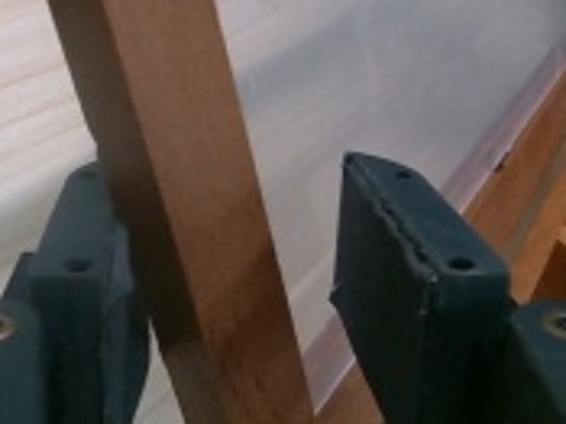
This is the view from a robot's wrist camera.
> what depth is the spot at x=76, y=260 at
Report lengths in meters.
0.073 m.
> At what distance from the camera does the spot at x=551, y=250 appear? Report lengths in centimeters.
It's about 18.5 cm away.
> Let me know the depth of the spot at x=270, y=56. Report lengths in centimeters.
Looks like 10.0 cm.
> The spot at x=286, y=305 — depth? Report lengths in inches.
Roughly 3.6 in from the viewpoint.
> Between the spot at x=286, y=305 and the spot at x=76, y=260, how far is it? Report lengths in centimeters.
Somewhere around 3.0 cm.
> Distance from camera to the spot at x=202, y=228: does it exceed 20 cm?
No
